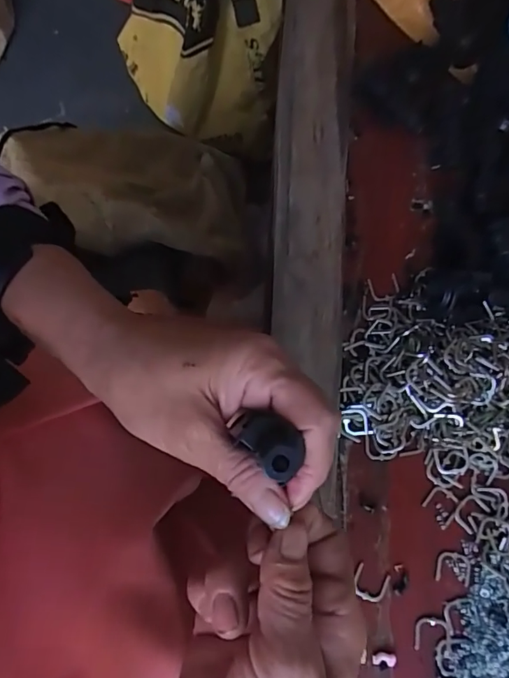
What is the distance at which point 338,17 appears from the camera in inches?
13.52

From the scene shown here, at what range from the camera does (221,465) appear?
188mm

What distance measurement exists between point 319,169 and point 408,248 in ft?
0.248

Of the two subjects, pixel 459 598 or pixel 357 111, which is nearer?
pixel 459 598

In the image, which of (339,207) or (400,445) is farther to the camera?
(339,207)

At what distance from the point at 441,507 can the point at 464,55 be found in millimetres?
303

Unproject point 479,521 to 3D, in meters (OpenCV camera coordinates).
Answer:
(0.127, 0.104, 0.273)

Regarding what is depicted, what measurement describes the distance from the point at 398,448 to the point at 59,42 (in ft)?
4.805

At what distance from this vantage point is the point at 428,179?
13.06 inches

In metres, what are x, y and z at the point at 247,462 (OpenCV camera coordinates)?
(-0.003, 0.048, 0.188)

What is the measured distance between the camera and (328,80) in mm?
332

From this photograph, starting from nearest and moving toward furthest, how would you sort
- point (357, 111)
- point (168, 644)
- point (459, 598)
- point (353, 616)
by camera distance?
point (353, 616) < point (459, 598) < point (168, 644) < point (357, 111)

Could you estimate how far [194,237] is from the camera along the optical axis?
23.27 inches

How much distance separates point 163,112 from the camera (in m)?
1.145

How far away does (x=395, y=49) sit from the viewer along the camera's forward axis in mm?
359

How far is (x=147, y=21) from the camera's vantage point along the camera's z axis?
103.2 centimetres

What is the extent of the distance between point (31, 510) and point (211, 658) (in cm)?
12.1

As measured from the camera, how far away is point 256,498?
18.9cm

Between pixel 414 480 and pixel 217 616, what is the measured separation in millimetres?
148

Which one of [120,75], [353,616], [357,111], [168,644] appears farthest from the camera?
[120,75]

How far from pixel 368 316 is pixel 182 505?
21.3 cm

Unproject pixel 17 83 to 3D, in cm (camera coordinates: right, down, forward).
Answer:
(-63.8, -68.4, 137.6)

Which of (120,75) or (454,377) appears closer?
(454,377)
